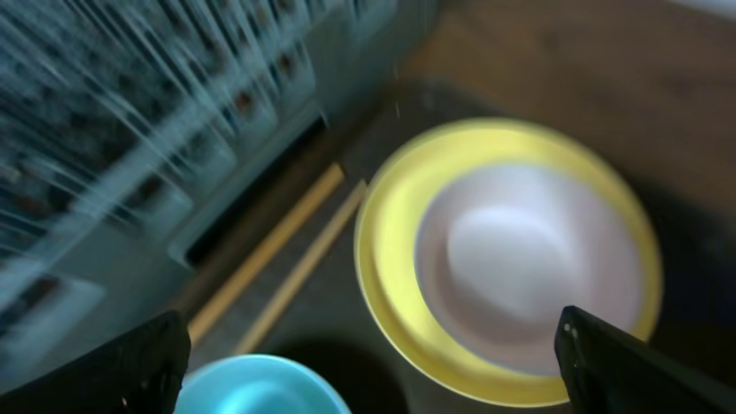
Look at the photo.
Input: After spinning the image a half circle, would the dish rack seen at x=108, y=191 lie left or right of centre?
A: left
B: right
Output: B
Input: If the image were cropped to keep only x < width / 2, would the part of the dish rack seen at x=108, y=191 be cut out?
A: yes
B: no
Output: B
